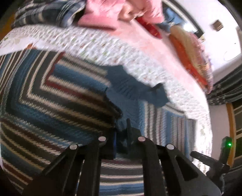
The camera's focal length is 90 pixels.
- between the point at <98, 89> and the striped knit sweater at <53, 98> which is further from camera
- the point at <98, 89>
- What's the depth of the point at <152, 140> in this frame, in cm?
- about 18.3 centimetres
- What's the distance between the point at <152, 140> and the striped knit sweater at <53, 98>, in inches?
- about 8.5 inches
